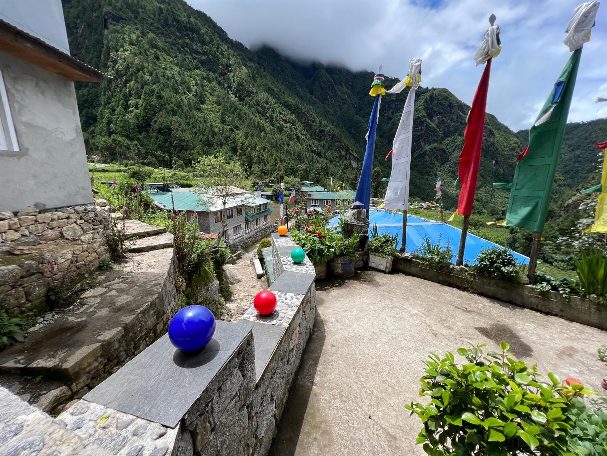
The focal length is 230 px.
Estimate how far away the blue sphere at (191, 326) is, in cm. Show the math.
Edges: (191, 305), (191, 353)
Real size ≈ 29.6 cm
Apparent size = 353 - 305 = 48 px
Depth = focal length × real size / apparent size = 230 × 29.6 / 48 = 141.8 cm
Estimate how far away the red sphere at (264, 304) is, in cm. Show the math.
Edges: (264, 290), (264, 316)
Real size ≈ 33.8 cm
Apparent size = 316 - 290 = 26 px
Depth = focal length × real size / apparent size = 230 × 33.8 / 26 = 299.0 cm
